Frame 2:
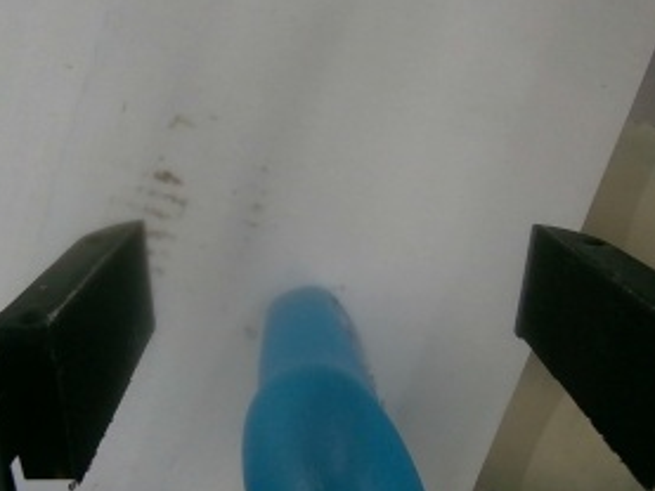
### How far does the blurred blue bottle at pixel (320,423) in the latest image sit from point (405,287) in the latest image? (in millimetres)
Around 165 mm, point to point.

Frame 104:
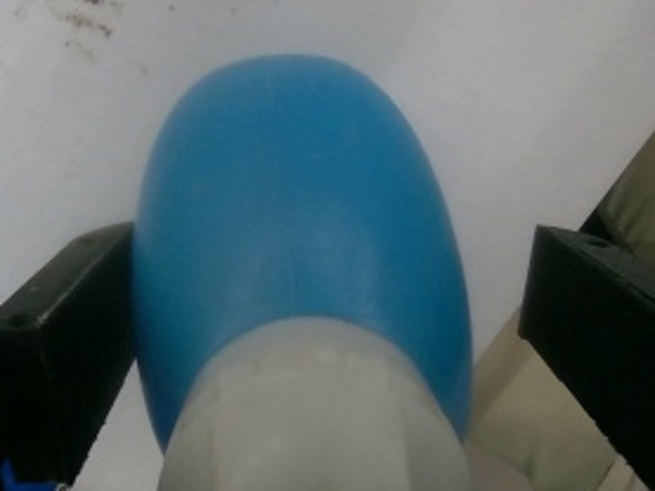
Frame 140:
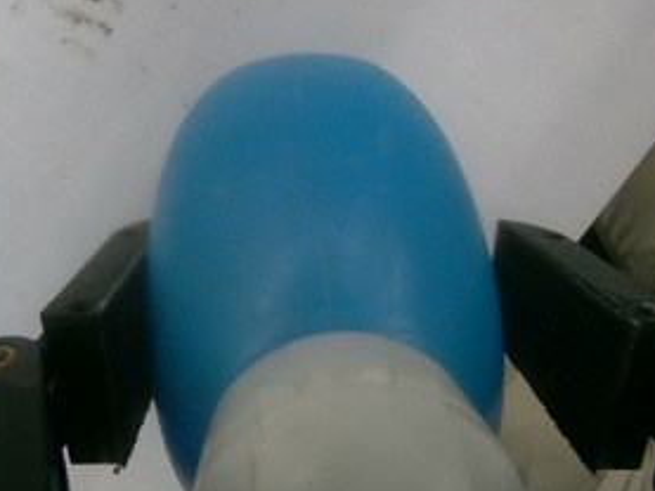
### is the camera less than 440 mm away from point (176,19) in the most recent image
yes

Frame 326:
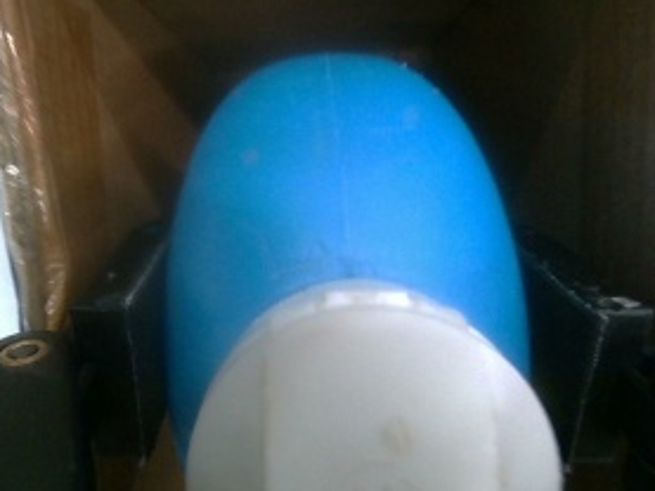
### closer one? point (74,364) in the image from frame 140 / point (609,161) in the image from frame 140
It's point (74,364) in the image from frame 140.

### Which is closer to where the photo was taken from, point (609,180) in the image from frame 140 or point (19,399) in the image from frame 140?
Point (19,399) in the image from frame 140 sits closer.

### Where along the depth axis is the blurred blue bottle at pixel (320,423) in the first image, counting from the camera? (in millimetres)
Its depth is about 151 mm.

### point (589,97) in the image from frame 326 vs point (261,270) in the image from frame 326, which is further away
Point (589,97) in the image from frame 326 is farther.

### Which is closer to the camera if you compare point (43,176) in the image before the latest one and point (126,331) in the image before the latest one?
Point (126,331) in the image before the latest one, it seems.

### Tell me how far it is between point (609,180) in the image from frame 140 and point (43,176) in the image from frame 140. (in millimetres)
250 mm or so.

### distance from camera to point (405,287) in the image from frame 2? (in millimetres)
Close to 307 mm.

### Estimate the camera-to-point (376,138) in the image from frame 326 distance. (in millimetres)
The depth is 73 mm.

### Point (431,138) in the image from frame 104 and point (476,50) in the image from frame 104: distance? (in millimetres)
About 40 mm.

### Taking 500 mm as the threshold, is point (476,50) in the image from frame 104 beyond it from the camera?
no

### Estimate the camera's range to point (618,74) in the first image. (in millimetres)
About 302 mm from the camera.

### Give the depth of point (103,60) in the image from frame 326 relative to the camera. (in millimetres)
Estimated at 95 mm.

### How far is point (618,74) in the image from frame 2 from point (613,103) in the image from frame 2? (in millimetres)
Roughly 16 mm.

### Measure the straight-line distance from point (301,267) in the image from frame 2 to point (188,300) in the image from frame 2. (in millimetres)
I get 70 mm.

